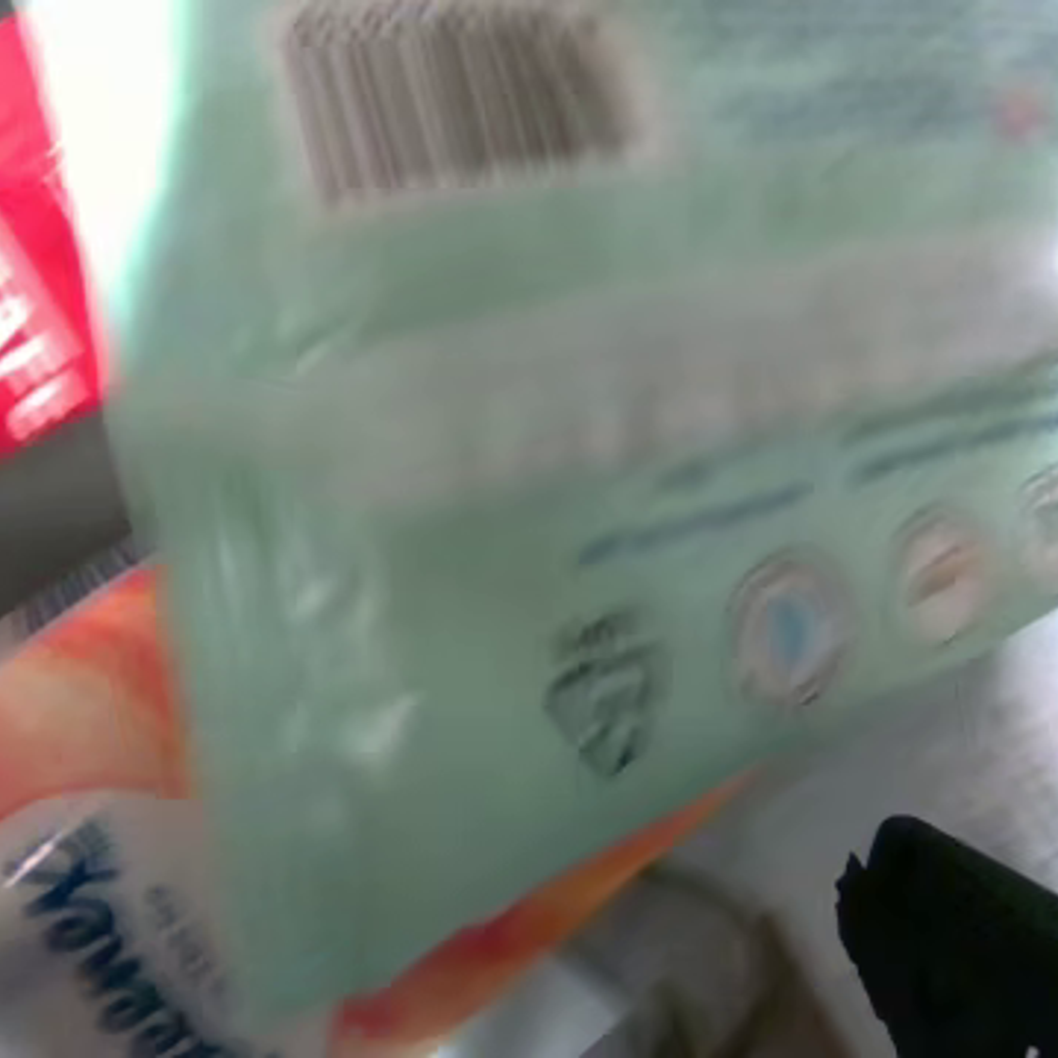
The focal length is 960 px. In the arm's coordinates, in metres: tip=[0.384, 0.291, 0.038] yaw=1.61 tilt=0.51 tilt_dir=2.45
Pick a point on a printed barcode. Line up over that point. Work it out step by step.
Printed barcode: pixel (504, 63)
Spot straight below the gripper: (390, 867)
Offset right in the picture ≈ 0.008 m
Offset up in the picture ≈ 0.077 m
Picture right, in the arm's axes = (cos(yaw), sin(yaw)) = (cos(1.61), sin(1.61)) = (-0.039, 0.999)
Picture up, in the arm's axes = (-sin(yaw), cos(yaw)) = (-0.999, -0.039)
Move = offset right × picture right + offset up × picture up = 0.008 × (-0.039, 0.999) + 0.077 × (-0.999, -0.039) = (-0.077, 0.005) m
Target = tip + move = (0.384, 0.291) + (-0.077, 0.005) = (0.307, 0.296) m
Distance to move = √((-0.077)² + 0.005²) = 0.077 m
Already lined up (within 0.02 m)? 0.077 ≥ 0.02, so no
